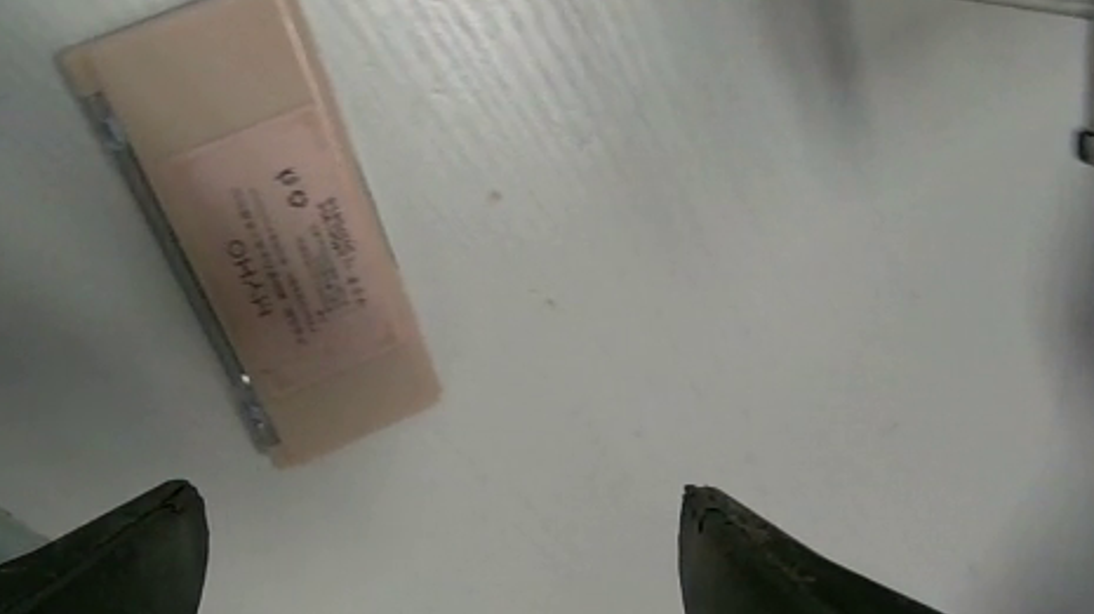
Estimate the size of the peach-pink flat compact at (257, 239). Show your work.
Physical size ≈ 10.5 cm
Endpoints: (169, 12), (339, 448)
Size in the image = √((339 - 169)² + (448 - 12)²) = 468 px
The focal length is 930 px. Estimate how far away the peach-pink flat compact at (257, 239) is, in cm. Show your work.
Depth = focal length · physical size / size in the image = 930 · 10.5 / 468 = 20.9 cm
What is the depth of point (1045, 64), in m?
0.259
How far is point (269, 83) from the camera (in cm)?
18.6
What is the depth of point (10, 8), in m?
0.171
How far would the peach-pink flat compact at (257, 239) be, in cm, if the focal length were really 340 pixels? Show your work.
Depth = focal length · physical size / size in the image = 340 · 10.5 / 468 = 7.6 cm
